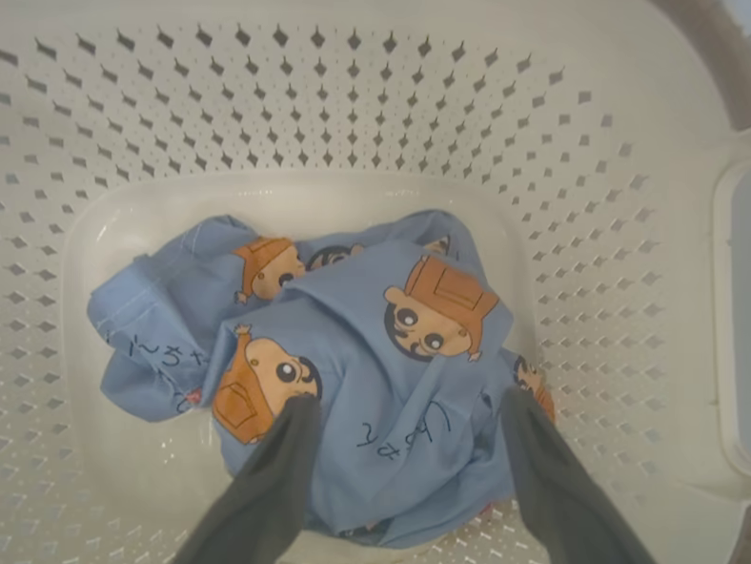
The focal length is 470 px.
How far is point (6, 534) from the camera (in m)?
0.165
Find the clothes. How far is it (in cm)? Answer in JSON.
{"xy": [386, 368], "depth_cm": 18.5}
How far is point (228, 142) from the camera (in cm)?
20.8
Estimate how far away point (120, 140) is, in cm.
19.2
